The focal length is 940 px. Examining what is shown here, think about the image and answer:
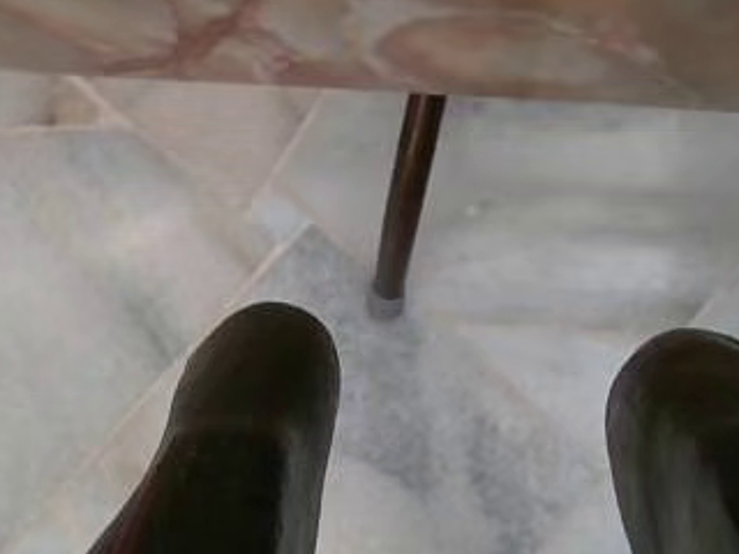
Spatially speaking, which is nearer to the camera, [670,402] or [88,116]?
[670,402]

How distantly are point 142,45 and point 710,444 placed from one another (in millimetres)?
377

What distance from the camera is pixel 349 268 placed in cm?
67.8

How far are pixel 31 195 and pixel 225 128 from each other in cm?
15.0

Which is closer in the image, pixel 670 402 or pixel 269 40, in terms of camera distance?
pixel 670 402

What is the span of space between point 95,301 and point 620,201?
386 mm

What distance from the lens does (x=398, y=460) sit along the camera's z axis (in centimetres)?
64.6

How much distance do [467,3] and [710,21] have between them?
0.309ft

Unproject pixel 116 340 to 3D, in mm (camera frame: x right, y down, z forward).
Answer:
(-180, 46, 672)

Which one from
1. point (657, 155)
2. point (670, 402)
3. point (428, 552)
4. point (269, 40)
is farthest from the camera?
point (657, 155)

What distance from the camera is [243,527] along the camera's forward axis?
6.7cm

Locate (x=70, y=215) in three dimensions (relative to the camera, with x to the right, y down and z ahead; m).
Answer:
(-0.218, -0.044, 0.695)

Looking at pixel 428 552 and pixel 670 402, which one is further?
pixel 428 552

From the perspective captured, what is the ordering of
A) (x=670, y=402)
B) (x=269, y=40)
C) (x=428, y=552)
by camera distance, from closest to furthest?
1. (x=670, y=402)
2. (x=269, y=40)
3. (x=428, y=552)

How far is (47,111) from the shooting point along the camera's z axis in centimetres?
71.5

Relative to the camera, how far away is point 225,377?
0.091 m

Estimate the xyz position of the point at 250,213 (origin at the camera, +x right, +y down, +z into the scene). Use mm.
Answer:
(-87, -46, 690)

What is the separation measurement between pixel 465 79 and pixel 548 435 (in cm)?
30.9

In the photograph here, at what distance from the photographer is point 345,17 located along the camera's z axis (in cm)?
37.8

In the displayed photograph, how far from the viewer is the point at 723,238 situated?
679 mm

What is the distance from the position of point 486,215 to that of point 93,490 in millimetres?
337

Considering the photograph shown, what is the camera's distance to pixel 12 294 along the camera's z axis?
683 millimetres

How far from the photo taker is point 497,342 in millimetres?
663
